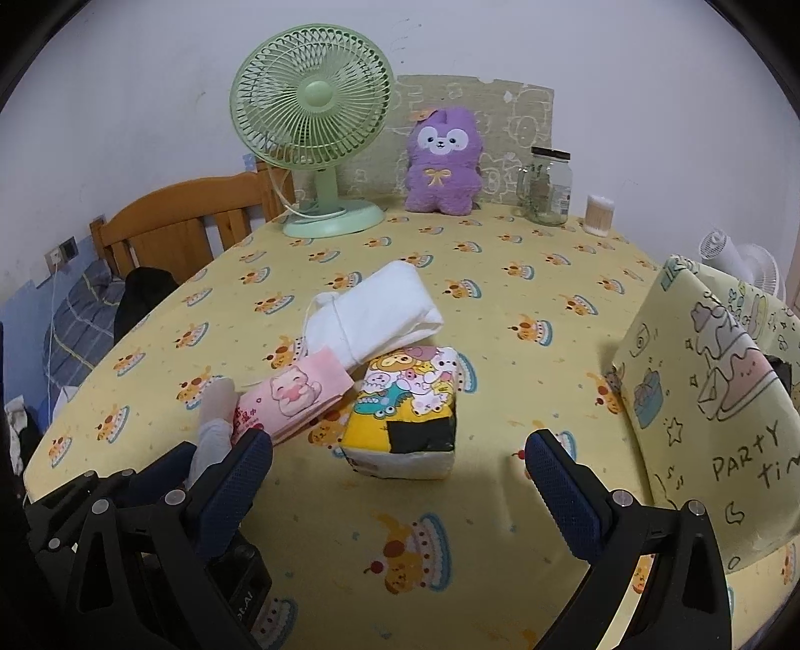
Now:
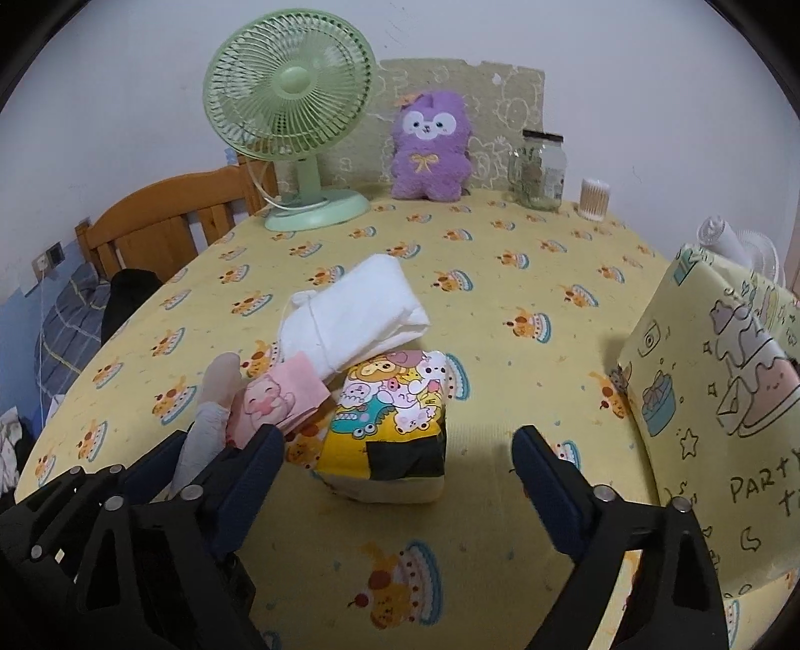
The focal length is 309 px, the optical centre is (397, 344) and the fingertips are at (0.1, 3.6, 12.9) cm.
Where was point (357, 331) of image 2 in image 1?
[378, 328]
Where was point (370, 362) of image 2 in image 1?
[389, 355]
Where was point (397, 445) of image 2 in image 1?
[413, 425]
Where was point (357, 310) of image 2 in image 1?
[377, 310]
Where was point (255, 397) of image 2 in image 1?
[283, 385]
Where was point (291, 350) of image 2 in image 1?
[315, 345]
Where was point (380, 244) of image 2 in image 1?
[394, 254]
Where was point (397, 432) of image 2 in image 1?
[413, 414]
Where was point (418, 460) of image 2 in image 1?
[431, 439]
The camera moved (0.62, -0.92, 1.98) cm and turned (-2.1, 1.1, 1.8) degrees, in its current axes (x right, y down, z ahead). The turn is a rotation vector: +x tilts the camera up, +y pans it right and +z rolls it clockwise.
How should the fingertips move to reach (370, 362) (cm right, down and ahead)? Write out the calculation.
In image 1: (389, 355)
Lens distortion: small
Corrected for the turn = (389, 355) rotated by (2.1, -1.1, -1.8) degrees = (383, 344)
Parallax in y = 344 − 362 = -18 px
Pixels from centre = 344 − 344 = 0 px
Depth = (focal length × move down − pixels from centre × move ahead) / parallax = (309 × (-0.92) − 0 × 1.98) / (-18) = (-284.28 − 0) / (-18) = -284.28 / (-18) = 15.8 cm
Right of the camera = (x − centre x) × depth / focal length = (370 − 397) × 15.8 / 309 = -1.4 cm
Down from the camera = (y − centre y) × depth / focal length = (362 − 344) × 15.8 / 309 = 0.9 cm
From the fingertips = (right, down, depth) − fingertips = (-1.4, 0.9, 15.8) − (0.1, 3.6, 12.9) = (-1.5, -2.7, 2.9) cm
If I closed now, would that point be between the fingertips? no
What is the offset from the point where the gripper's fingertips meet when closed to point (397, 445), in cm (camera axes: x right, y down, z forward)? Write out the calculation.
In image 1: (413, 425)
Lens distortion: small
Corrected for the turn = (413, 425) rotated by (2.1, -1.1, -1.8) degrees = (409, 412)
Parallax in y = 412 − 445 = -33 px
Pixels from centre = 412 − 344 = 68 px
Depth = (focal length × move down − pixels from centre × move ahead) / parallax = (309 × (-0.92) − 68 × 1.98) / (-33) = (-284.28 − 134.64) / (-33) = -418.92 / (-33) = 12.7 cm
Right of the camera = (x − centre x) × depth / focal length = (397 − 397) × 12.7 / 309 = 0.0 cm
Down from the camera = (y − centre y) × depth / focal length = (445 − 344) × 12.7 / 309 = 4.2 cm
From the fingertips = (right, down, depth) − fingertips = (0.0, 4.2, 12.7) − (0.1, 3.6, 12.9) = (-0.1, 0.6, -0.2) cm
If I closed now, would that point be between the fingertips? yes
